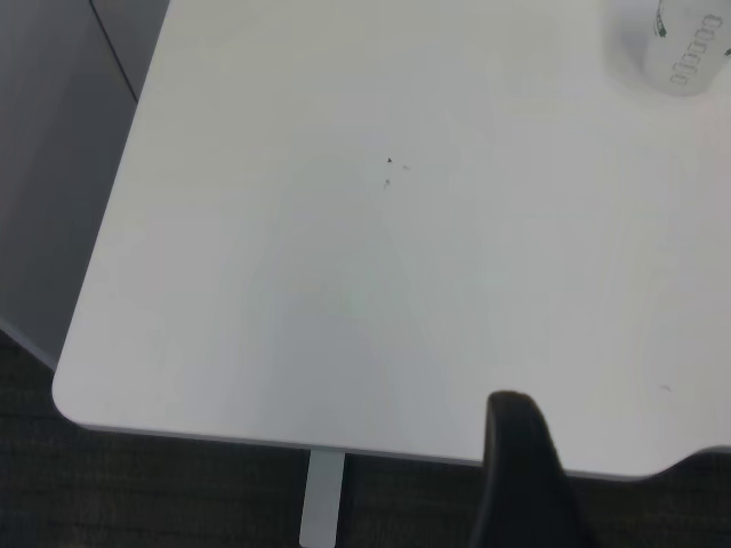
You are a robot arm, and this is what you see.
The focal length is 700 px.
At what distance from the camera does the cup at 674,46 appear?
Approx. 0.561 meters
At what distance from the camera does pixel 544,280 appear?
Approx. 0.529 meters
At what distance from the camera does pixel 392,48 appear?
Approx. 0.636 meters
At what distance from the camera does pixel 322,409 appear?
Approx. 0.492 meters
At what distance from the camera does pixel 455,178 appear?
Approx. 0.572 meters
